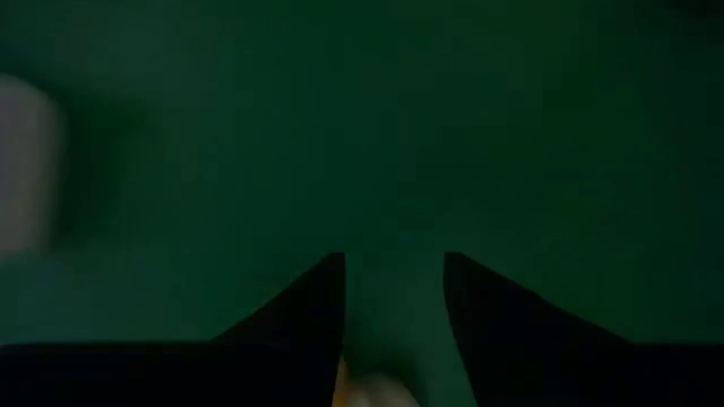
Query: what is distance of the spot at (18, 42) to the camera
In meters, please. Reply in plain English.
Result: The spot at (18, 42) sits 0.240m from the camera.
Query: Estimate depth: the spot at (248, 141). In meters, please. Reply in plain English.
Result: The spot at (248, 141) sits 0.222m from the camera.
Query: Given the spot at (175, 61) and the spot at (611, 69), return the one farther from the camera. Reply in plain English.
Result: Of the spot at (175, 61) and the spot at (611, 69), the more remote from the camera is the spot at (175, 61).
